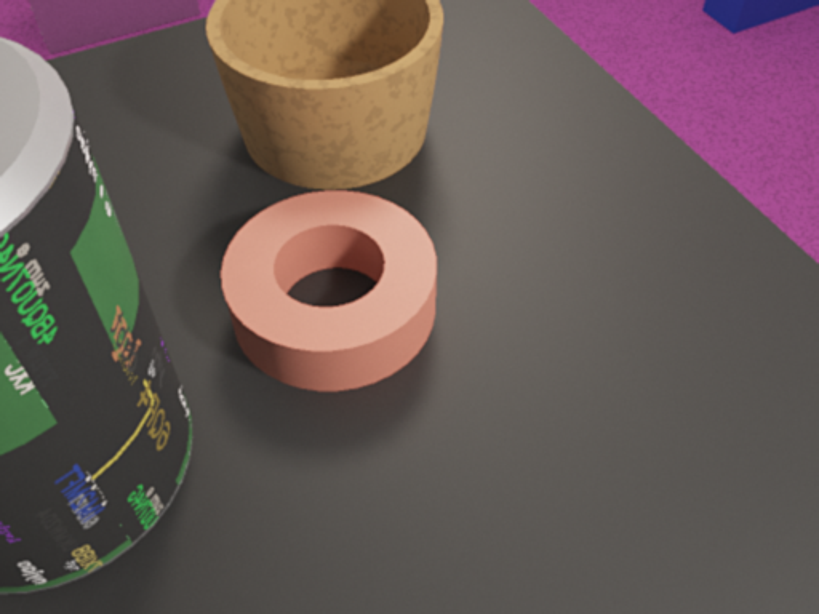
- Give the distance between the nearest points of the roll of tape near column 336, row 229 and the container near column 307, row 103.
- around 1.9 cm
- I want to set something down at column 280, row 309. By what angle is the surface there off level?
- around 0°
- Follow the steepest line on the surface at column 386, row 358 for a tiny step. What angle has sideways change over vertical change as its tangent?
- around 0°
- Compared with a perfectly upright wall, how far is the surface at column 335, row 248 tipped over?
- around 0°
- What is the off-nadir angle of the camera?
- around 39°
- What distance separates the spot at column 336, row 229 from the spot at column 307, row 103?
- around 4.0 cm
